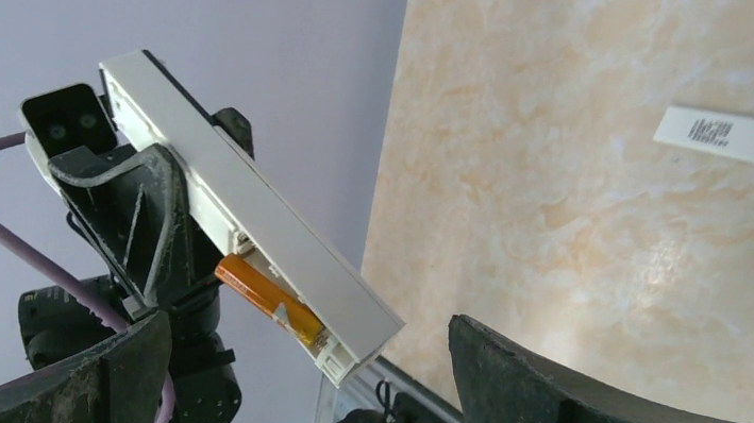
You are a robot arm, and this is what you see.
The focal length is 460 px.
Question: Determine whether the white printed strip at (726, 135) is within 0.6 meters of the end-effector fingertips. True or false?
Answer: True.

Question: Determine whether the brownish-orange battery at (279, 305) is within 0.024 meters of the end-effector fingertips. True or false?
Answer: True.

